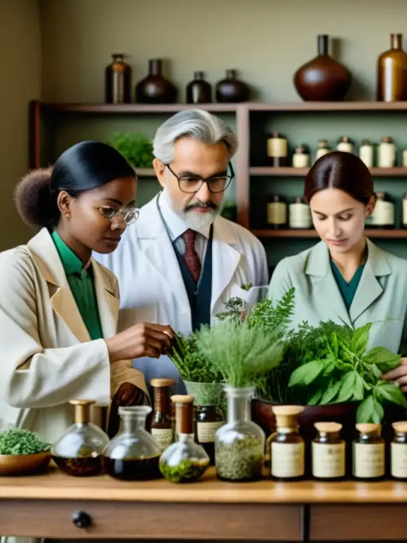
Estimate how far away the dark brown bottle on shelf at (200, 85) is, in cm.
560.2
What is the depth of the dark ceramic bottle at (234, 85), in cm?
555.9
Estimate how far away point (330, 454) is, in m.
1.952
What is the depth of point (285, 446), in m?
1.946
